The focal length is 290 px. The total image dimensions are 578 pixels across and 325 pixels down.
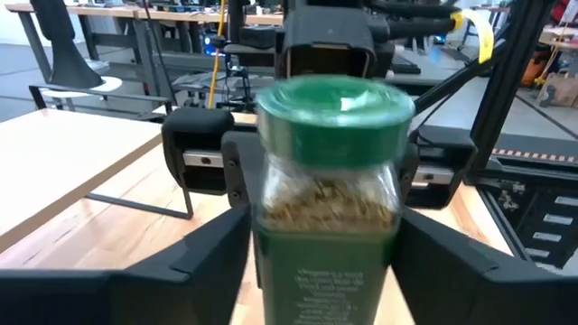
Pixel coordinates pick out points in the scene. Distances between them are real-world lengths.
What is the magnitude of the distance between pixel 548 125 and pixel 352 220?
11.997 feet

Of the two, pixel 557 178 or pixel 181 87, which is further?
pixel 181 87

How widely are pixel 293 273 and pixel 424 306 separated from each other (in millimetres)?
37

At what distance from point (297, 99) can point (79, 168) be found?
0.274m

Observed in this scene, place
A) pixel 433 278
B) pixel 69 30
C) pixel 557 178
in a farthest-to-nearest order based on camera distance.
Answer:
pixel 69 30 > pixel 557 178 > pixel 433 278

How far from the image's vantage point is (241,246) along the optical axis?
90 mm

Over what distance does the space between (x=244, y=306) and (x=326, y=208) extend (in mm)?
279

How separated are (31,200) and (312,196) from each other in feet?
0.837

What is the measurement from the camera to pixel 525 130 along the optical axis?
2.636 metres

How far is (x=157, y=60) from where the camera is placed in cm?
244.0

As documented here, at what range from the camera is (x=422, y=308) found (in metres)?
0.079

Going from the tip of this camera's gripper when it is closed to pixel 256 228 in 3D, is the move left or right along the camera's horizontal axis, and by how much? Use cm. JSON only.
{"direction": "left", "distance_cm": 2.0}

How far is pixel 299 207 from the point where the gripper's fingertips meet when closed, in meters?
0.033

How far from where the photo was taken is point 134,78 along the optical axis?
272.1 centimetres

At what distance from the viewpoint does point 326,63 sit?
15.7 cm

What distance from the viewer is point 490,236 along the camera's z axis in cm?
41.7

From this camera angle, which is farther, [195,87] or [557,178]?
[195,87]

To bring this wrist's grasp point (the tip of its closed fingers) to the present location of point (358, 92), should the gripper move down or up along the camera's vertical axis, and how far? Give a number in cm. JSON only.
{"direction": "up", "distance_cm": 4.0}

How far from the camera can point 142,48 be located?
234.8 cm

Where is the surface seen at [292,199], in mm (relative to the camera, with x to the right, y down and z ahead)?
(0, 9, 78)

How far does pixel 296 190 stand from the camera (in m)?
0.078

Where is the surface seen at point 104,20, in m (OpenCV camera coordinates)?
(-1.788, -1.387, 2.763)

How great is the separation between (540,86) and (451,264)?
182.24 inches

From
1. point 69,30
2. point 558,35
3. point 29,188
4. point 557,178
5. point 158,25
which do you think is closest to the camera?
point 29,188

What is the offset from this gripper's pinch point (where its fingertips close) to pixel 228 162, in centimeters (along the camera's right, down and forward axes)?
(-4.6, -2.1, 5.8)

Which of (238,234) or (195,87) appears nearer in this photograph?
(238,234)

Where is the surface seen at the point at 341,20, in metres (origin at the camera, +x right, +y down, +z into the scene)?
(0.027, -0.078, 0.157)
